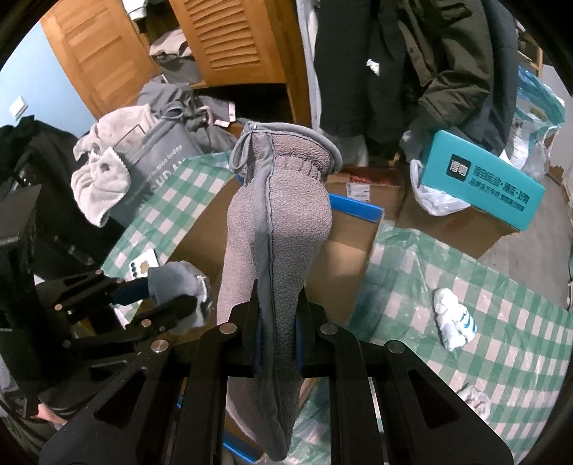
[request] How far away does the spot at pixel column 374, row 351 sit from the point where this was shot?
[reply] 68 millimeters.
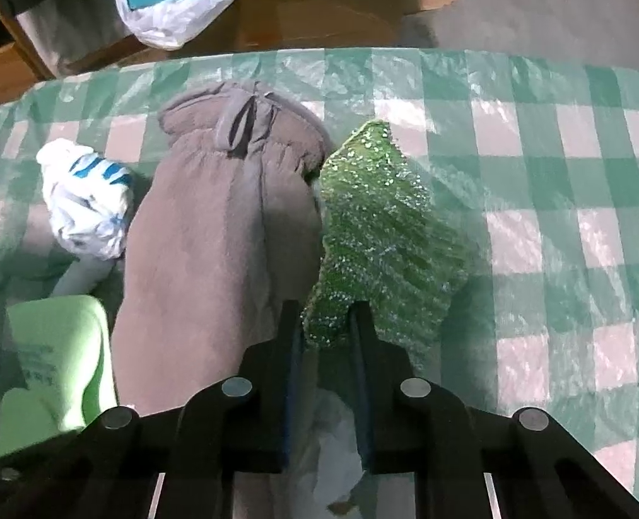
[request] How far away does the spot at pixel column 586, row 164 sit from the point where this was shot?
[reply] 195 millimeters.
